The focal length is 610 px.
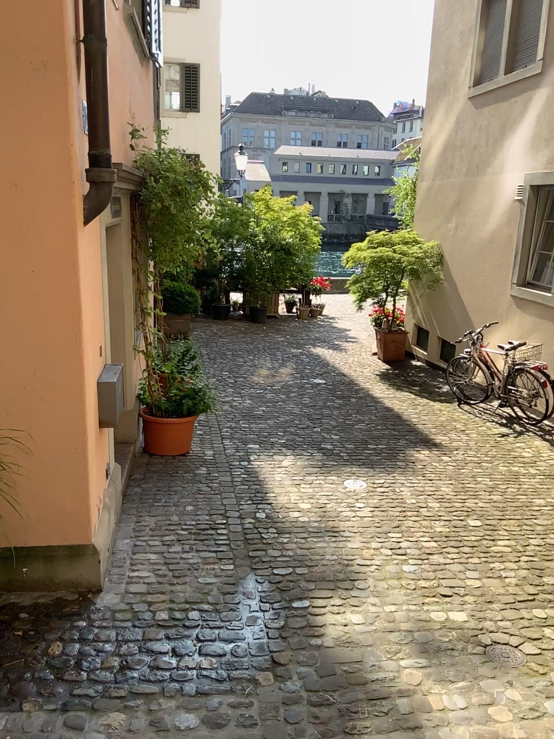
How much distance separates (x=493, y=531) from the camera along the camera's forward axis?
14.0 ft

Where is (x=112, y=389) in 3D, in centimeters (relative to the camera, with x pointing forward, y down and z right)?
(388, 14, -104)

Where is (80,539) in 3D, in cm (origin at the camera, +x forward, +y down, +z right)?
(334, 94, -107)

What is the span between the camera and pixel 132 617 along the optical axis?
3.13 m

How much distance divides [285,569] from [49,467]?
1.50 m

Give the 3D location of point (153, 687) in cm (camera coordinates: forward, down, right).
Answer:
(267, 139, -54)

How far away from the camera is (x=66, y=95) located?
2697 millimetres

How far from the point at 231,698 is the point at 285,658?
360mm

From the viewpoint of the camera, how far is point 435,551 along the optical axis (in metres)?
3.96

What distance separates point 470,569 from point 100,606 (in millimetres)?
2174

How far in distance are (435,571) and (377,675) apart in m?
1.05

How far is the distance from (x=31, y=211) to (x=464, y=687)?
2.91 meters

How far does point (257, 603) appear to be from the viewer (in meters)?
3.30

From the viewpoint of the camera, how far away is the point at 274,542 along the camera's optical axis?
398 cm

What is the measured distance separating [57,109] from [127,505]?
271 centimetres

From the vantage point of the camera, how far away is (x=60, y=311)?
2.94 m

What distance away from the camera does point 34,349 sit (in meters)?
2.99

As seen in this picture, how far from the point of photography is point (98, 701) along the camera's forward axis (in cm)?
257
